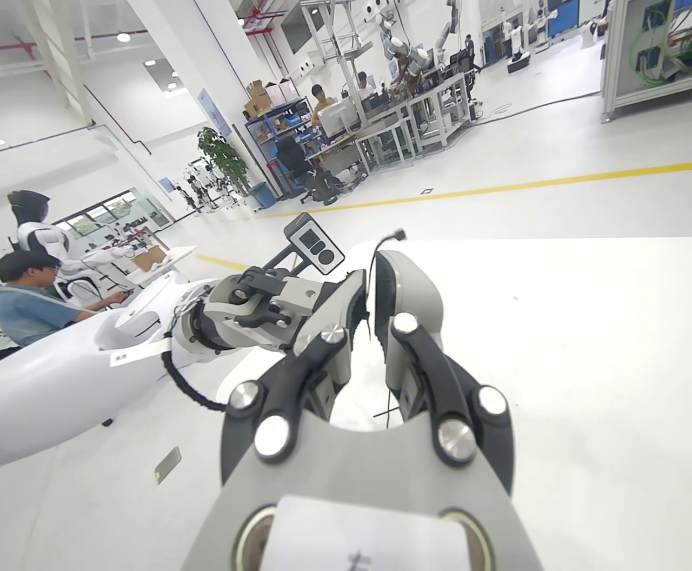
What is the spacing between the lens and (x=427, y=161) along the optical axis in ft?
11.574

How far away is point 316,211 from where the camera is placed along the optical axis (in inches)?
150.53

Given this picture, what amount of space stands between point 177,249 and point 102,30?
530.6cm

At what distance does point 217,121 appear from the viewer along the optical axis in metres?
4.476

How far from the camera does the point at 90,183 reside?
16.107ft

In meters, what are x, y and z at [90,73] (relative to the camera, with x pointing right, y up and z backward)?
(-5.336, 3.725, -4.590)

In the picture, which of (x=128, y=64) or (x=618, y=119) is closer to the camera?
(x=618, y=119)

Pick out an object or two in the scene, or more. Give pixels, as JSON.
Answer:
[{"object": "thin black zip tie", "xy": [398, 234]}]

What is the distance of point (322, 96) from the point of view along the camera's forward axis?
4.264 meters

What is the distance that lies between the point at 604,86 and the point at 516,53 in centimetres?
381.2

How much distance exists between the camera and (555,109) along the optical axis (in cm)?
307.2

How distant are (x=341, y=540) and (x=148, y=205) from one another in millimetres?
7542

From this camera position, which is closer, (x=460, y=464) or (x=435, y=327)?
(x=460, y=464)

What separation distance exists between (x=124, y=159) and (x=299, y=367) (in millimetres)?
7597

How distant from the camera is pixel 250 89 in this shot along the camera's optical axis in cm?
420.8

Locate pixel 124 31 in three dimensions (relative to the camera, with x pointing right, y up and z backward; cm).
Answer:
(-465.8, 453.1, -456.9)

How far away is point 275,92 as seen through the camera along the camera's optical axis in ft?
14.309
